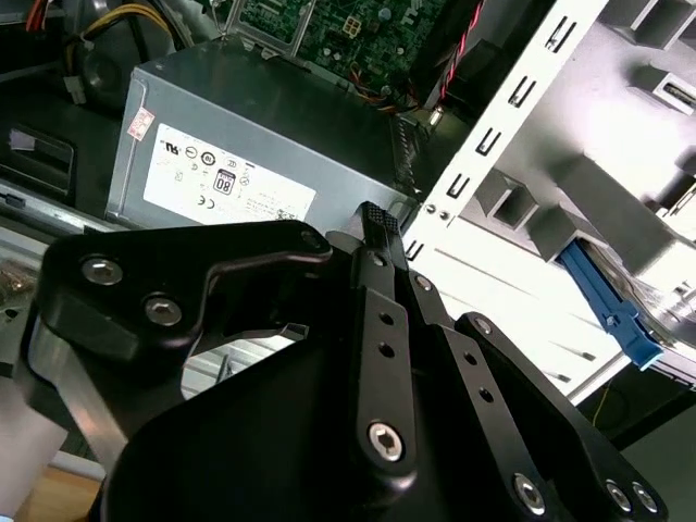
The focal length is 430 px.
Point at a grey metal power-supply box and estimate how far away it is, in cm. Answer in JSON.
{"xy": [235, 136], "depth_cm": 19.6}
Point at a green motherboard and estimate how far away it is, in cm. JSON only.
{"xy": [373, 38], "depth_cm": 29.5}
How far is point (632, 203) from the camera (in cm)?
27.3
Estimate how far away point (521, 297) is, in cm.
43.2
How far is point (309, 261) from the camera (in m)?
0.112
